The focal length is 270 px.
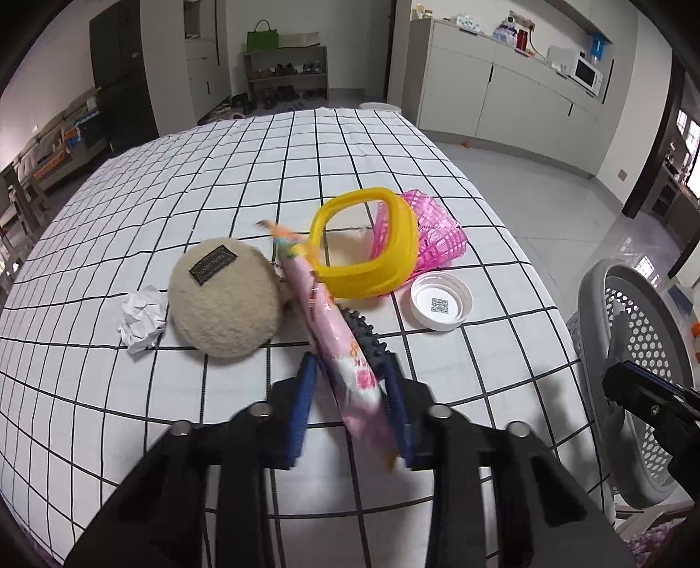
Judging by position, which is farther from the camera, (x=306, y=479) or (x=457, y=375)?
(x=457, y=375)

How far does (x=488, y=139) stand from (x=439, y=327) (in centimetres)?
188.6

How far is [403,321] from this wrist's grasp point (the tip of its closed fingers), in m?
0.05

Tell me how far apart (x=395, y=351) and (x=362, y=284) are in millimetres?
42

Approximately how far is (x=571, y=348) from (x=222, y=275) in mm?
231

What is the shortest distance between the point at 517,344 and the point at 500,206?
116.5cm

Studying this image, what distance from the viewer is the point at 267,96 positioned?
199.8cm

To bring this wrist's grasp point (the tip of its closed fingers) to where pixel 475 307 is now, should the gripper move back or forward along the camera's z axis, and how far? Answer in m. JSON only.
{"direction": "forward", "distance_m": 0.035}

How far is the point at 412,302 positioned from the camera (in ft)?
0.51

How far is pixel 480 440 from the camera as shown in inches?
2.55

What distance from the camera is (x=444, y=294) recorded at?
0.562 feet

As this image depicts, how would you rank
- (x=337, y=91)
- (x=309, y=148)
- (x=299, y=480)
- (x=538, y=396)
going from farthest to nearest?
1. (x=337, y=91)
2. (x=309, y=148)
3. (x=538, y=396)
4. (x=299, y=480)

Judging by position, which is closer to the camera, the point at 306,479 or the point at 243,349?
the point at 306,479

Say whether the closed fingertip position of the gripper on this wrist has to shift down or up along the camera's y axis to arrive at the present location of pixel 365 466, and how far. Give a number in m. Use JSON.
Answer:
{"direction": "down", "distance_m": 0.047}

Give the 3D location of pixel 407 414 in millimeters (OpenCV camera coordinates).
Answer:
(18, 39, 79)

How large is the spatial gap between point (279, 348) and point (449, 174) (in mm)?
269

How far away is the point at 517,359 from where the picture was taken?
142 mm

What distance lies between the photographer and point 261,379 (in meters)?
0.13

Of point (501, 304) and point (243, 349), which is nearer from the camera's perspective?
point (243, 349)

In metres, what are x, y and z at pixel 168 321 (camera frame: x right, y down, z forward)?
(-0.122, 0.019, 0.149)

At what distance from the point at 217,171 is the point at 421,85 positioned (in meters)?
1.47

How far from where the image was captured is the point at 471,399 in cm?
12.8

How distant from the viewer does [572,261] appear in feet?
2.86

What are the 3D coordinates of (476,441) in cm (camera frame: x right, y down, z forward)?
(3.7, 4.3, 6.3)

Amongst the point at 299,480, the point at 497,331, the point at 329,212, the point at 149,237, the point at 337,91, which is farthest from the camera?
the point at 337,91

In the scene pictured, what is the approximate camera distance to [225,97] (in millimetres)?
1922

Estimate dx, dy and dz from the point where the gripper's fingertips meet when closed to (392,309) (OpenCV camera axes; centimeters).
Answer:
(2.6, -2.4, 3.3)
